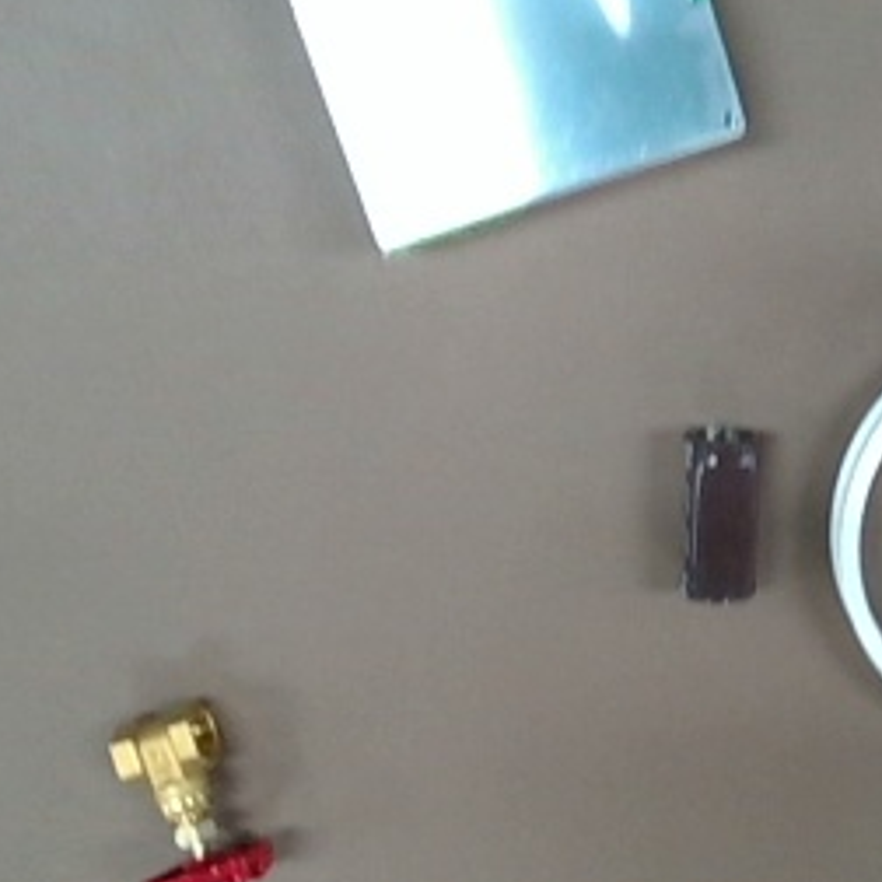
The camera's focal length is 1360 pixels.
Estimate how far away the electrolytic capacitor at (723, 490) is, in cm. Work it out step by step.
True size ~ 6.6 cm
Edge pixels: (720, 604), (725, 425)
Size in pixels = sqrt((725 - 720)**2 + (604 - 425)**2) = 179 px
Distance = focal length * true size / size in pixels = 1360 * 6.6 / 179 = 50.1 cm
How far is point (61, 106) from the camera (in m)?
0.481
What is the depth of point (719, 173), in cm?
48.8
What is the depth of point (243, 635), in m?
0.530
